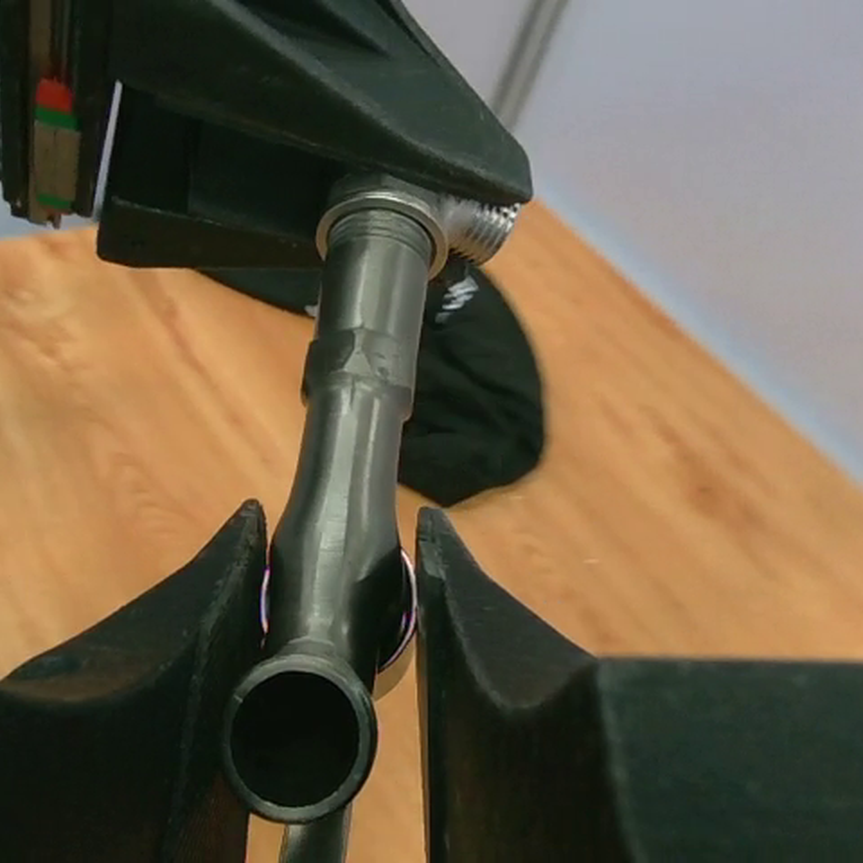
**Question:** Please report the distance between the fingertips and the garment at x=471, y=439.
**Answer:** Around 37.5cm, I'd say.

